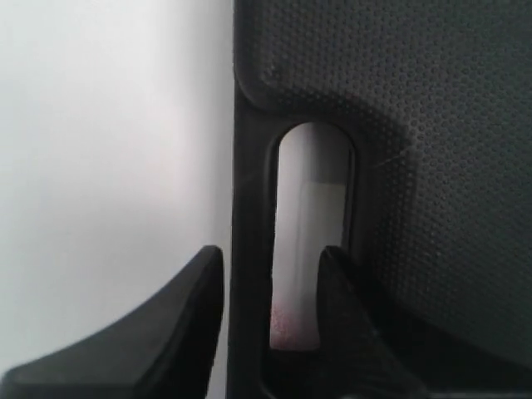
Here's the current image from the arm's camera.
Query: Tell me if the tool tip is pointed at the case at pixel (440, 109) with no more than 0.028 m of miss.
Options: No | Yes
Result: No
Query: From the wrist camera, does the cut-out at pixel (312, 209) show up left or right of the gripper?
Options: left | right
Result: right
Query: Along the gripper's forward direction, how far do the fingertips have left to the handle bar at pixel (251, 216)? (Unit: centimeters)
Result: 0.7 cm.
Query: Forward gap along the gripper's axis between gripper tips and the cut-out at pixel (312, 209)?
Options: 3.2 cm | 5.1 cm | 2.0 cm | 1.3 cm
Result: 5.1 cm
